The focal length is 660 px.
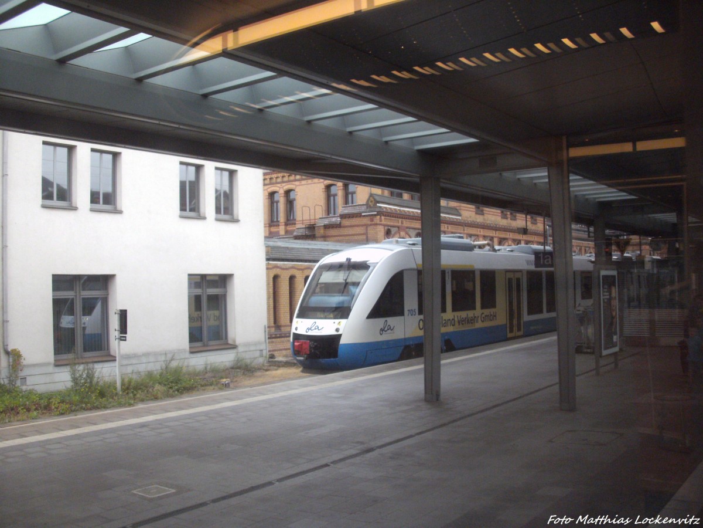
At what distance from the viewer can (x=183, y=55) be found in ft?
18.6

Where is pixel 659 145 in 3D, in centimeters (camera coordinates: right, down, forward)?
(277, -107, 588)

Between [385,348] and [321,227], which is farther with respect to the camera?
[321,227]

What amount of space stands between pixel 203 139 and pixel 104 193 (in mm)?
7198

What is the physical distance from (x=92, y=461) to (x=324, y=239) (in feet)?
49.3

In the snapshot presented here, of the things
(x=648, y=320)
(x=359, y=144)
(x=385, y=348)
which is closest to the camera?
(x=648, y=320)

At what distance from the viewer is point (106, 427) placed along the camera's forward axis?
8352 millimetres

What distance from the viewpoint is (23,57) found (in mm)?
5762

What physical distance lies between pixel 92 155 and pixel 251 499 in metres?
10.4

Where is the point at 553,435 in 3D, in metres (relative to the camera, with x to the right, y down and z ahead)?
(2.27, 1.92, 7.33)

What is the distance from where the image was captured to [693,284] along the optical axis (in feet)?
11.6

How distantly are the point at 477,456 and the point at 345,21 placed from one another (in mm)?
4362

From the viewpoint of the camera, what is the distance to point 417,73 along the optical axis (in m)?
5.51

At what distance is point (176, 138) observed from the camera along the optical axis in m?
7.95

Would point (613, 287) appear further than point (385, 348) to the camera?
No

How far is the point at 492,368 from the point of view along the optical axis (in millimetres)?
12664

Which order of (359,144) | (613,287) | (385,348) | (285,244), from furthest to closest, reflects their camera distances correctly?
(285,244) → (385,348) → (359,144) → (613,287)

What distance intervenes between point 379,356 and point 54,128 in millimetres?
8876

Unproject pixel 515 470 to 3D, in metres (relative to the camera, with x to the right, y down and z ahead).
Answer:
(1.50, 1.89, 6.02)

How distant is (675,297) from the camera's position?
15.1 ft

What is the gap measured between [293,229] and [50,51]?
16.6m

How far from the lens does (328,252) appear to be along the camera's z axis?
2011 cm

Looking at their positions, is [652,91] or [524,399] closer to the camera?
[652,91]
